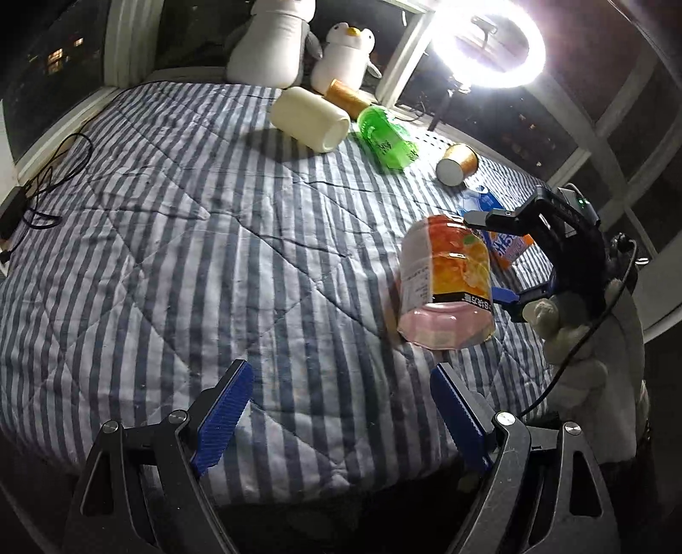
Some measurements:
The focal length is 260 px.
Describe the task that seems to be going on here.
Grippers seem to be handling cups and similar containers on a striped quilted surface.
Please verify whether the lens is less than 7 in from the cream cup @ (x=308, y=119). (yes/no)
No
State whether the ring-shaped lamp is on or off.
Switched on
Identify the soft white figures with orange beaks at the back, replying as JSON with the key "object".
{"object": "plush penguins"}
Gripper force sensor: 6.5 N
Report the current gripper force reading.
The gripper force sensor reads 6.5 N.
